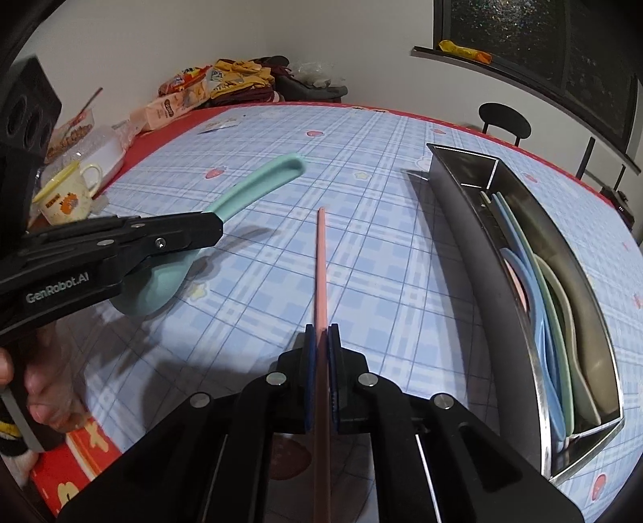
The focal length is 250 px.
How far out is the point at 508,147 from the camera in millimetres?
353

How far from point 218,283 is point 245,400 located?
0.358ft

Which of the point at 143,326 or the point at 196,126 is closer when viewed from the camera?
the point at 143,326

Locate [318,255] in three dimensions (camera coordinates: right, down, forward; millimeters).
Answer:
(-1, -8, 173)

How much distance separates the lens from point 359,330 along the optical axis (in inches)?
5.35

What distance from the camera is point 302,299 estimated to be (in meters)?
0.151

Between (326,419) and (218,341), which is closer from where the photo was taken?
(326,419)

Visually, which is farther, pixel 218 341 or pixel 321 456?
pixel 218 341

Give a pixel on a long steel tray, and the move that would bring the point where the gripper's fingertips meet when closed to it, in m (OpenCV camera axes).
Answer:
[474,241], offset (0.103, -0.054, 0.013)

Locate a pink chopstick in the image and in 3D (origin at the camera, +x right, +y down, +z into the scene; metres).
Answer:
(322, 262), at (0.001, -0.004, 0.169)

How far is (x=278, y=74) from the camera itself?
0.780 m

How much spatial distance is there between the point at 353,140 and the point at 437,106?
0.984 meters

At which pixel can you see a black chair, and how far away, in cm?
(504, 117), 65.8 cm

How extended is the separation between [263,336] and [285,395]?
0.063 m

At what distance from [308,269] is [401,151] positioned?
0.755 feet

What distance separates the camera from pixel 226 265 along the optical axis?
171 millimetres

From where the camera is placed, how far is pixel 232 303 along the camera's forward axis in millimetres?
150

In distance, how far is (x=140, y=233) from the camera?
8.3 cm

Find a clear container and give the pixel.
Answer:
[101, 145]

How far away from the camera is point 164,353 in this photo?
4.95 inches

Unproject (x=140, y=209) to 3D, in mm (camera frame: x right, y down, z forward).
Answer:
(-216, -69, 234)

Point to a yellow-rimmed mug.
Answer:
(66, 197)
